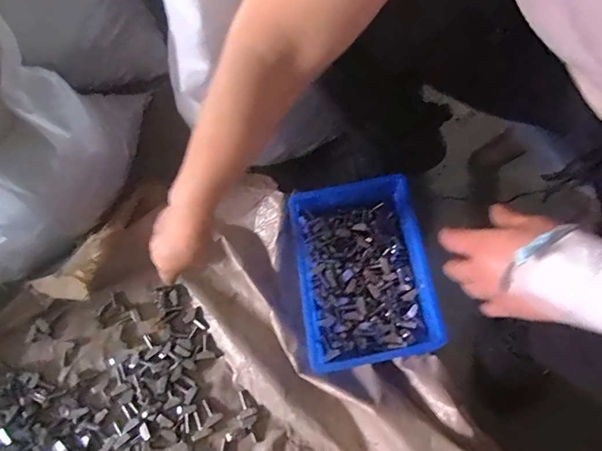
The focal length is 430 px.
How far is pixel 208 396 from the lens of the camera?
0.603 meters

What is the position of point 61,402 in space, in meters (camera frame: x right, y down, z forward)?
(-0.339, 0.250, 0.608)

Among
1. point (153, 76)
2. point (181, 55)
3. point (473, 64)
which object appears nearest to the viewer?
point (473, 64)

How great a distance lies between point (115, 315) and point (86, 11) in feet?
1.512

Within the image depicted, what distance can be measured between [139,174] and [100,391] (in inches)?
12.83

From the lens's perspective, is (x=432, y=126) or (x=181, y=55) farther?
(x=432, y=126)

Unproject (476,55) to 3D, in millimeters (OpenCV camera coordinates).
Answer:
(172, -168, 425)

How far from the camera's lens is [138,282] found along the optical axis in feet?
2.195

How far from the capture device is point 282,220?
0.639 metres

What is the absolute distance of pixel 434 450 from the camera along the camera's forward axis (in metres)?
0.501

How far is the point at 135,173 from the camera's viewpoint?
68.0cm

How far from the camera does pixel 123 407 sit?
60.4 centimetres

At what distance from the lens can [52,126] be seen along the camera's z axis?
0.536 meters

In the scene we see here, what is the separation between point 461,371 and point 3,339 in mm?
670

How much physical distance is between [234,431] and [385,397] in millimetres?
212

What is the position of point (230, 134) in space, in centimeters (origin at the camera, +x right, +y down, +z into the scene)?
(-5.6, -7.2, 34.0)

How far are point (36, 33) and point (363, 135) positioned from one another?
0.500 m

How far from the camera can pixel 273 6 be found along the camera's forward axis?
0.282 m

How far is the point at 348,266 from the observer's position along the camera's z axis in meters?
0.625

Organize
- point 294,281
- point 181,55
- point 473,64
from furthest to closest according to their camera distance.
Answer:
point 294,281, point 181,55, point 473,64

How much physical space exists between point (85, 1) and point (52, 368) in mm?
547

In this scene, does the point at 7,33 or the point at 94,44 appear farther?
the point at 94,44

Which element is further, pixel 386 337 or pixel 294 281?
pixel 294 281
